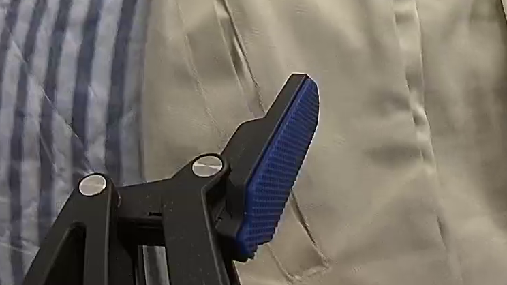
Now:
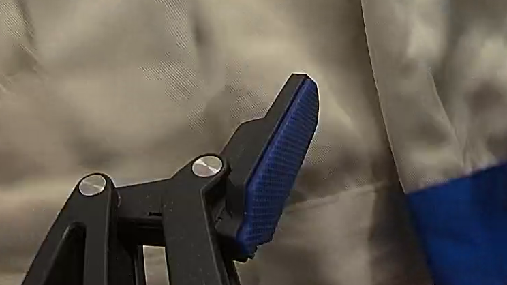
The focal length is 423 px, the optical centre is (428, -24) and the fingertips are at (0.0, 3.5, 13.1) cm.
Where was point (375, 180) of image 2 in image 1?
out of view
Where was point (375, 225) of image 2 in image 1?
out of view
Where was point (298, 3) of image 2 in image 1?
[490, 191]
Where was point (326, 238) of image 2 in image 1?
out of view
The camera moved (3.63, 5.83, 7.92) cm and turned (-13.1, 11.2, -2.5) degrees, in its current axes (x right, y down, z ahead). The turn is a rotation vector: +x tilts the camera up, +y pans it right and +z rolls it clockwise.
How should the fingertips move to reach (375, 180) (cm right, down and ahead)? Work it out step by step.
Same point in image 1: out of view, so can't triangulate
Depth by eye ≈ 14.2 cm
Right of the camera ≈ -1.9 cm
Down from the camera ≈ 7.5 cm
From the fingertips = (right, down, depth) - fingertips = (-1.9, 7.5, 14.2) - (0.0, 3.5, 13.1) = (-1.9, 4.0, 1.1) cm
Between the fingers? no
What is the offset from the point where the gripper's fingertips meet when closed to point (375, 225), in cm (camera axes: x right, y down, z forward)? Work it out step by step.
Same point in image 1: out of view, so can't triangulate
Depth by eye ≈ 13.6 cm
Right of the camera ≈ -2.0 cm
Down from the camera ≈ 9.2 cm
From the fingertips = (right, down, depth) - fingertips = (-2.0, 9.2, 13.6) - (0.0, 3.5, 13.1) = (-2.0, 5.7, 0.5) cm
Between the fingers? no
